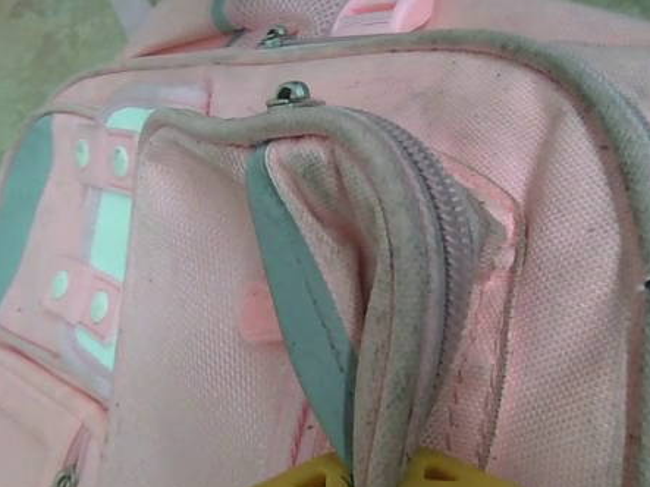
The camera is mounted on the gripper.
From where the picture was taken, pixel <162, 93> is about 22.7 cm away.
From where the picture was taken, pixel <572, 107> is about 11.3 cm away.
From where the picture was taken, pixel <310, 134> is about 10.2 cm away.
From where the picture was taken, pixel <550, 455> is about 9.2 cm away.
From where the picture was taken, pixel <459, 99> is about 13.4 cm away.
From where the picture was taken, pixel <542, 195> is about 10.9 cm away.
